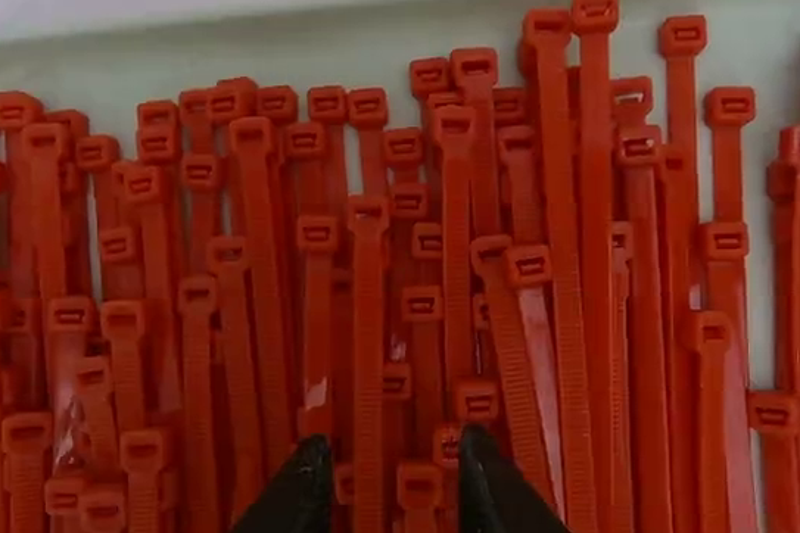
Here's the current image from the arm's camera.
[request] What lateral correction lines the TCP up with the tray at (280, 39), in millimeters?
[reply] Roughly 28 millimeters left for the tray at (280, 39).
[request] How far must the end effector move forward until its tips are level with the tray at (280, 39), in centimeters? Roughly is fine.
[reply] About 8 centimeters along the axis.
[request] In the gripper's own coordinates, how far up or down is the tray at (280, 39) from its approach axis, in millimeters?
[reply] The gripper should go 58 millimeters up.
